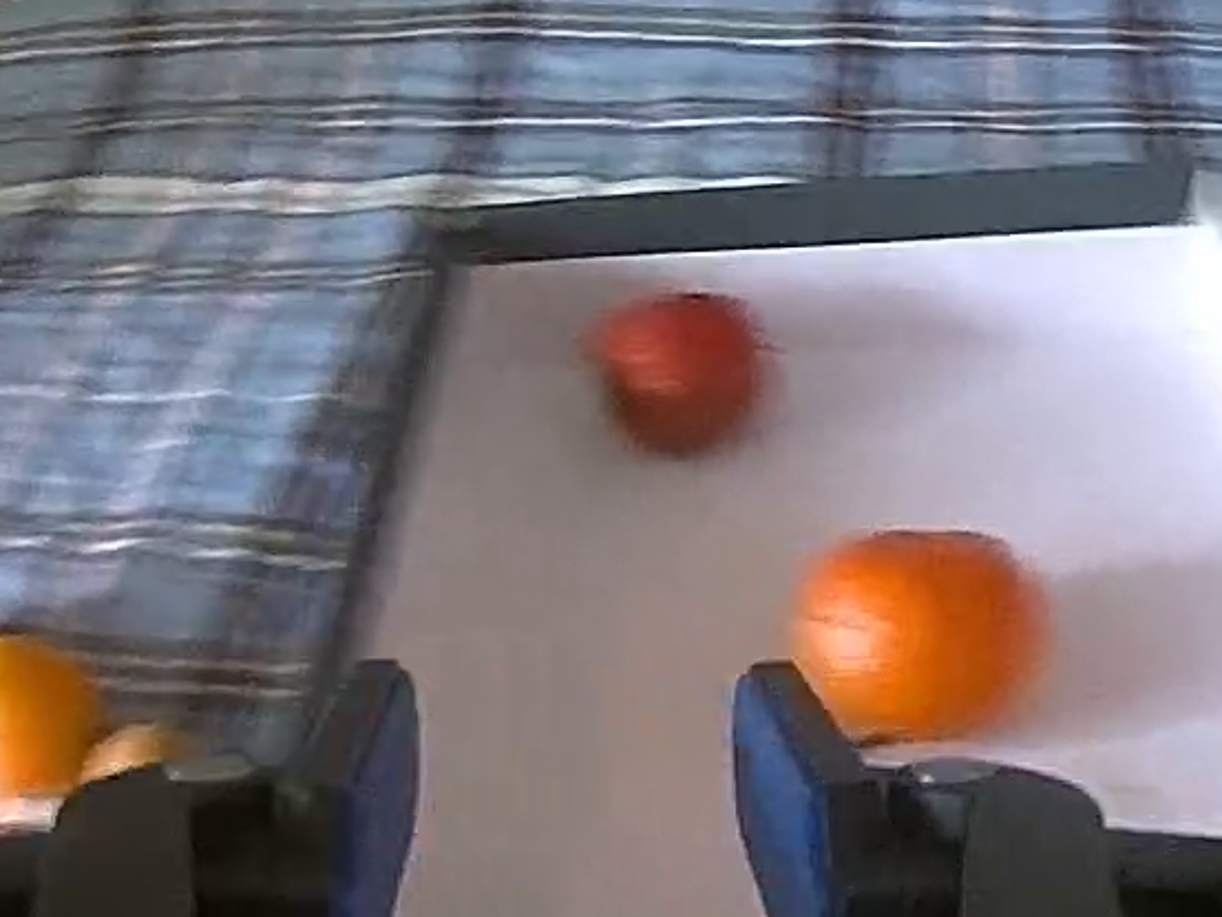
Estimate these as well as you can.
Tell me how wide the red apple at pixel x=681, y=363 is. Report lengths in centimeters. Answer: roughly 3.2 cm
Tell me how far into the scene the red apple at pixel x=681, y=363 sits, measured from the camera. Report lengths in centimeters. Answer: It's about 32.8 cm away.
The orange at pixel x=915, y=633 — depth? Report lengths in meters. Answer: Maybe 0.251 m.
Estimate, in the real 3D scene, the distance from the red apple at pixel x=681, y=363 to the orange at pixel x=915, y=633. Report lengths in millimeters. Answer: Roughly 92 mm.
